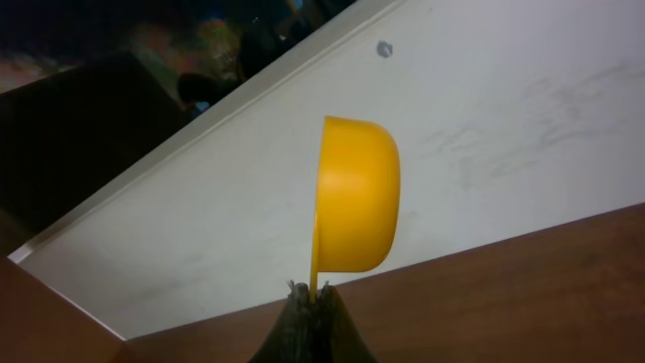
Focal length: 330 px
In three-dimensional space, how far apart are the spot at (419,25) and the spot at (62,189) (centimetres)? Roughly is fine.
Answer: Around 103 centimetres.
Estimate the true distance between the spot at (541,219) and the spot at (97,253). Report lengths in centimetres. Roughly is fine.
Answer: I get 89 centimetres.
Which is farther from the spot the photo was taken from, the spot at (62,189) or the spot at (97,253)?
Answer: The spot at (62,189) is further away.
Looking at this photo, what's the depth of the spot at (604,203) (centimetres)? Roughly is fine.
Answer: Roughly 43 centimetres from the viewpoint.
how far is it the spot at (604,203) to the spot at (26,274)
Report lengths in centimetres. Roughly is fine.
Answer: 125 centimetres or so.
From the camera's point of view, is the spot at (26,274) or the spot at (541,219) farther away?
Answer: The spot at (26,274) is farther.
